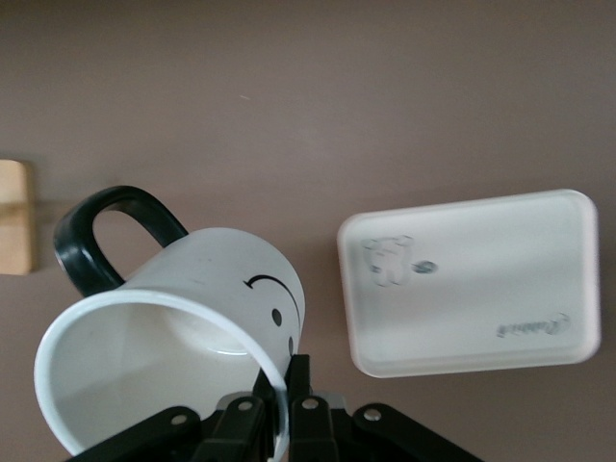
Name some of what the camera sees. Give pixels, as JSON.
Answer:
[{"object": "white cup", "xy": [184, 318]}]

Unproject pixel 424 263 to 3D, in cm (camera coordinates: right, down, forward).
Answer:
(14.5, 3.6, 47.6)

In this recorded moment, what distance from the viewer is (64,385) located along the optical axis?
0.145 metres

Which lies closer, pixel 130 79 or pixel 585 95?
pixel 585 95

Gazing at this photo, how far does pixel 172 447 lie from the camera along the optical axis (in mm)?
103

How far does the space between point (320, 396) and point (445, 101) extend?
419mm

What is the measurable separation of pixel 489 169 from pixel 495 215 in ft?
0.184

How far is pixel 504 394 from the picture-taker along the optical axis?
0.491 meters

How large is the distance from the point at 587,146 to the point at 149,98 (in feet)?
1.791

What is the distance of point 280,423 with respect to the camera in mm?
128

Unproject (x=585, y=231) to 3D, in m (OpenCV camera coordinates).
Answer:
(0.336, -0.004, 0.452)

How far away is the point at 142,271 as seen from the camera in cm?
13.6

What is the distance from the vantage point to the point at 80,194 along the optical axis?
51.0 centimetres

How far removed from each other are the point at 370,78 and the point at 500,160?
0.188 metres

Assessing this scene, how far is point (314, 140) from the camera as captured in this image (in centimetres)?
46.9

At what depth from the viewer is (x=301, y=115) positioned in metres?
0.466

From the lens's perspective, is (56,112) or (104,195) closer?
(104,195)
